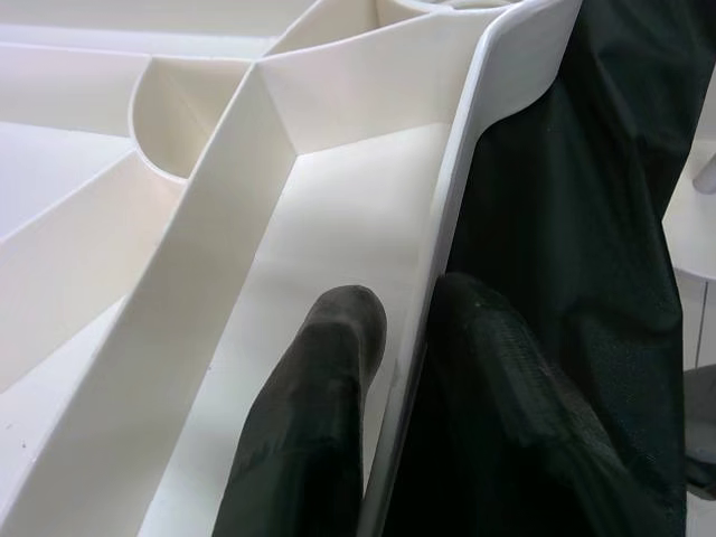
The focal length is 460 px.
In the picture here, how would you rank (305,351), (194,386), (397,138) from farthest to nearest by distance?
(397,138) > (194,386) > (305,351)

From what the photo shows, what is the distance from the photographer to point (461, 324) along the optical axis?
0.244 feet

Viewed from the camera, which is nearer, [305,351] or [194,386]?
[305,351]

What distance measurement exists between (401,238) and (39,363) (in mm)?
118

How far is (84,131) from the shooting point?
0.602ft

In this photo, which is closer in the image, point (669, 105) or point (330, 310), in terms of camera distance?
point (330, 310)

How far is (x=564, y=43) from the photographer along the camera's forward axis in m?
0.137

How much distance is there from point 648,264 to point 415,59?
0.088 m

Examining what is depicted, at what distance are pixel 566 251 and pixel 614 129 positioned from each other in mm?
45

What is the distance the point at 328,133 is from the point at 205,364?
8.6cm

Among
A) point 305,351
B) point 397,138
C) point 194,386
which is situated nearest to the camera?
point 305,351

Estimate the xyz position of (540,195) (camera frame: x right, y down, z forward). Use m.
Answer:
(0.051, -0.021, 0.129)

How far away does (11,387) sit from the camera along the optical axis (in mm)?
135

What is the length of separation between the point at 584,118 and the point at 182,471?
0.500 feet

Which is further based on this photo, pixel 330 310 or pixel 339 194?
pixel 339 194

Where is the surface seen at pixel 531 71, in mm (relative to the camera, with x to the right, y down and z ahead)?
(51, -58, 134)

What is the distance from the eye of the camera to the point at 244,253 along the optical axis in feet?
0.466

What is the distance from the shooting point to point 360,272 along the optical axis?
135 millimetres

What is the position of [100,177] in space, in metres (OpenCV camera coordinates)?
(-0.080, -0.028, 0.138)

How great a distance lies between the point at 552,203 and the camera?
0.415 ft

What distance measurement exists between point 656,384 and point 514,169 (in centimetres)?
6.9

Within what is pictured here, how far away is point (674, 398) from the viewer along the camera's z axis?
0.313 ft

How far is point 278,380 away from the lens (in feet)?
0.215
